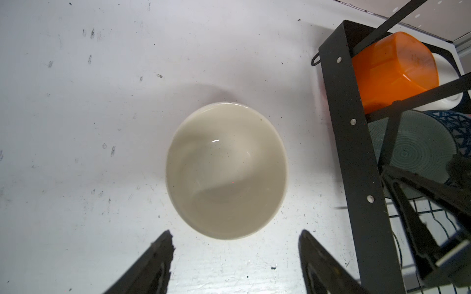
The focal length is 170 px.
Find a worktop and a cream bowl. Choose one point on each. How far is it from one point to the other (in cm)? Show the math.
Worktop: pixel (89, 127), depth ≈ 19.4 cm
Cream bowl: pixel (227, 170), depth ≈ 21.3 cm
Offset in the image plane ≈ 16.9 cm
Depth offset = 21.3 − 19.4 = 1.9 cm
Distance = √(offset in the image plane² + depth offset²) = √(16.9² + 1.9²) = 17.0 cm
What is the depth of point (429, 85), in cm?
21.7
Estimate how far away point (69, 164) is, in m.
0.180
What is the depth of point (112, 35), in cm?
22.7
